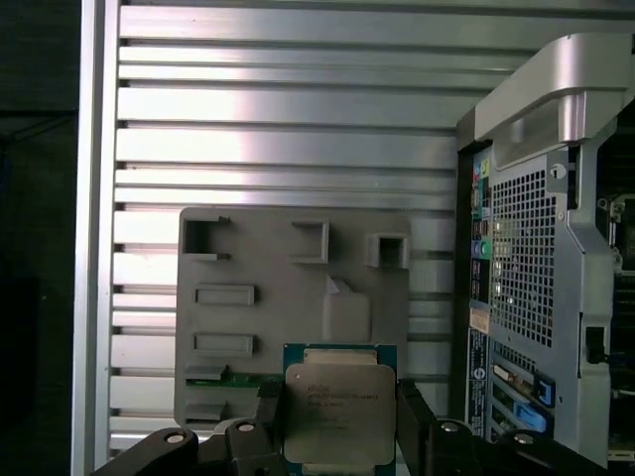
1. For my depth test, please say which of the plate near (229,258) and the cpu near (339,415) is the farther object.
the plate
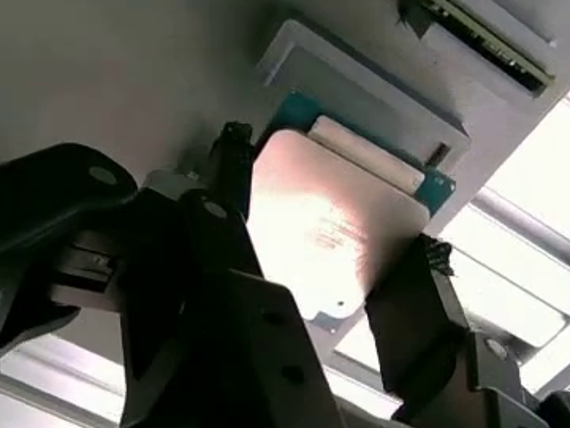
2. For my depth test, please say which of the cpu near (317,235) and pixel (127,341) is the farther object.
the cpu near (317,235)
